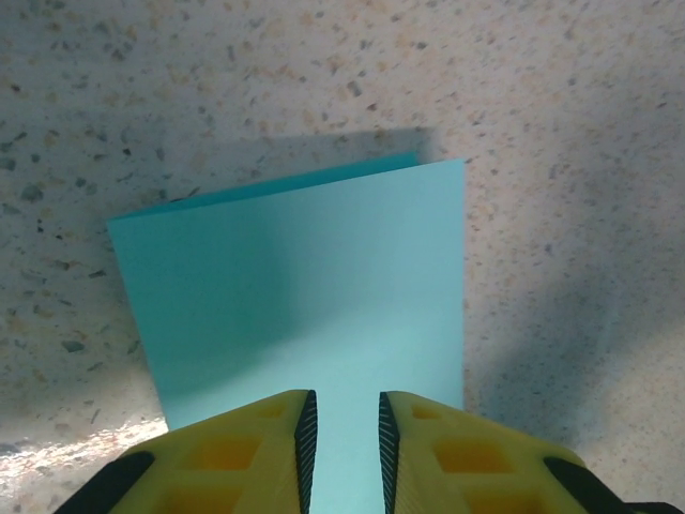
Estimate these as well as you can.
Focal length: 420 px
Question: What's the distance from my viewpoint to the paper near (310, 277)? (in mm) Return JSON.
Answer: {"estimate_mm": 122}

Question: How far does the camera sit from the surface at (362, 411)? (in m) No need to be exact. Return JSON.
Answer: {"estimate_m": 0.14}

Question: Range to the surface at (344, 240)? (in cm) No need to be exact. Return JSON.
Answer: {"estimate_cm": 12}

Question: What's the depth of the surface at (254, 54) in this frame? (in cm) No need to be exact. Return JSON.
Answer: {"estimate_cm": 10}

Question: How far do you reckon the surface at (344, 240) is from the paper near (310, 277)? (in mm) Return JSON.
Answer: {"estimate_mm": 15}

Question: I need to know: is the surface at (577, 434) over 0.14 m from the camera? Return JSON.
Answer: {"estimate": true}

